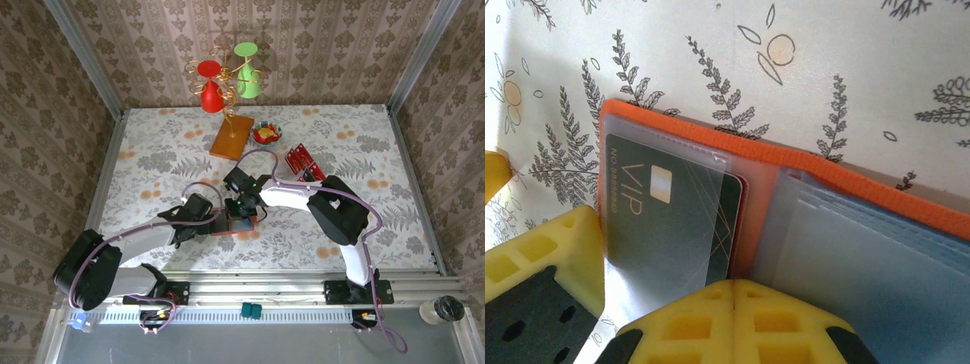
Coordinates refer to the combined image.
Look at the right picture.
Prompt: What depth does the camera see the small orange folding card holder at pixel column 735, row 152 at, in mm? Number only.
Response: 84

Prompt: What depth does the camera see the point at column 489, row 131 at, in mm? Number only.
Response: 152

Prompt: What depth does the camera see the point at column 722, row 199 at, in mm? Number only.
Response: 90

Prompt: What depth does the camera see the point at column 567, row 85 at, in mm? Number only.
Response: 114

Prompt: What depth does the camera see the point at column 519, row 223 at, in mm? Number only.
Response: 165

